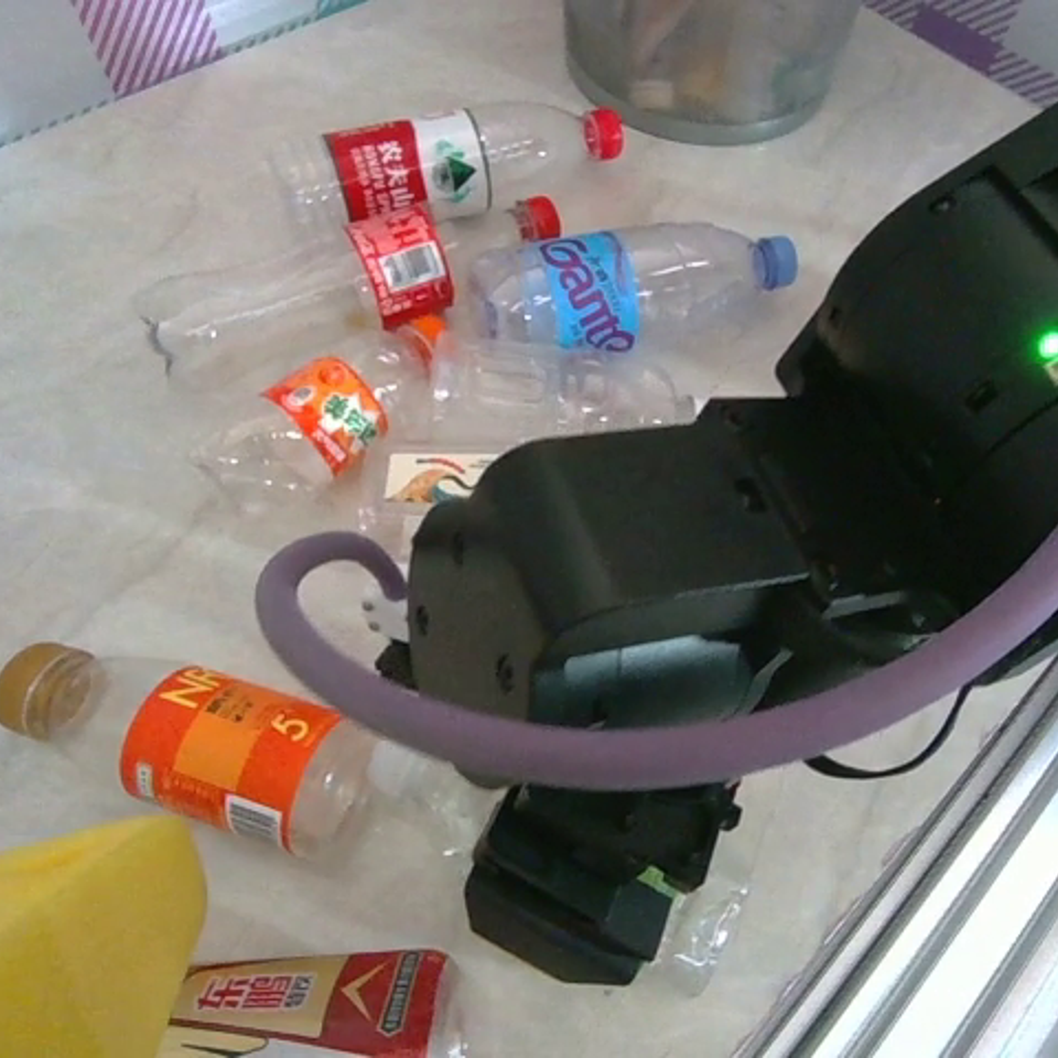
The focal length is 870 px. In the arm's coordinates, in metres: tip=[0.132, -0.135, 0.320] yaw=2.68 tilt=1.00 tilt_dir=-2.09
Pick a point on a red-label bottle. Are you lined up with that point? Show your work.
Red-label bottle: pixel (300, 1006)
Going straight down, the gripper lands at: (571, 986)
Error right in the picture ≈ -0.090 m
Error up in the picture ≈ -0.003 m
Picture right, in the arm's axes = (cos(yaw), sin(yaw)) = (cos(2.68), sin(2.68)) = (-0.895, 0.445)
Picture up, in the arm's axes = (-sin(yaw), cos(yaw)) = (-0.445, -0.895)
Move = error right · picture right + error up · picture up = -0.090 · (-0.895, 0.445) + (-0.003) · (-0.445, -0.895) = (0.082, -0.037) m
New position = tip + move = (0.132, -0.135) + (0.082, -0.037) = (0.214, -0.172) m
Distance to move = √(0.082² + (-0.037)²) = 0.090 m
Lined up (within 0.02 m)? 0.090 ≥ 0.02, so no
